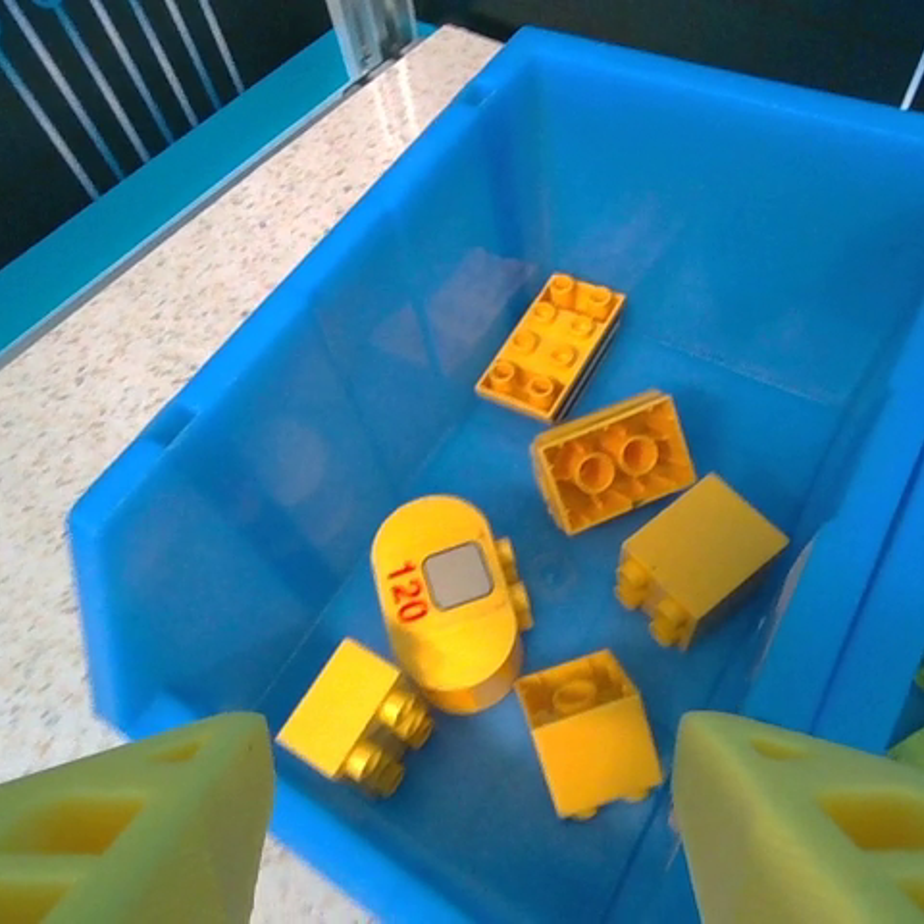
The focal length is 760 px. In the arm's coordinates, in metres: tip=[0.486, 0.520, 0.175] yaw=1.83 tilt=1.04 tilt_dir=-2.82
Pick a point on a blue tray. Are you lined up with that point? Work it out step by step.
Blue tray: pixel (797, 239)
Spot straight below the gripper: (531, 869)
Error right in the picture ≈ 0.095 m
Error up in the picture ≈ 0.165 m
Picture right, in the arm's axes = (cos(yaw), sin(yaw)) = (cos(1.83), sin(1.83)) = (-0.256, 0.967)
Picture up, in the arm's axes = (-sin(yaw), cos(yaw)) = (-0.967, -0.256)
Move = error right · picture right + error up · picture up = 0.095 · (-0.256, 0.967) + 0.165 · (-0.967, -0.256) = (-0.184, 0.050) m
Target = tip + move = (0.486, 0.520) + (-0.184, 0.050) = (0.302, 0.570) m
Length of the move = √((-0.184)² + 0.050²) = 0.191 m
Lined up (within 0.02 m)? 0.191 ≥ 0.02, so no
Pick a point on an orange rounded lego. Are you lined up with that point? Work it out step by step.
Orange rounded lego: pixel (451, 595)
Spot straight below the gripper: (531, 869)
Error right in the picture ≈ -0.018 m
Error up in the picture ≈ 0.071 m
Picture right, in the arm's axes = (cos(yaw), sin(yaw)) = (cos(1.83), sin(1.83)) = (-0.256, 0.967)
Picture up, in the arm's axes = (-sin(yaw), cos(yaw)) = (-0.967, -0.256)
Move = error right · picture right + error up · picture up = -0.018 · (-0.256, 0.967) + 0.071 · (-0.967, -0.256) = (-0.064, -0.036) m
Target = tip + move = (0.486, 0.520) + (-0.064, -0.036) = (0.422, 0.484) m
Length of the move = √((-0.064)² + (-0.036)²) = 0.073 m
Lined up (within 0.02 m)? 0.073 ≥ 0.02, so no
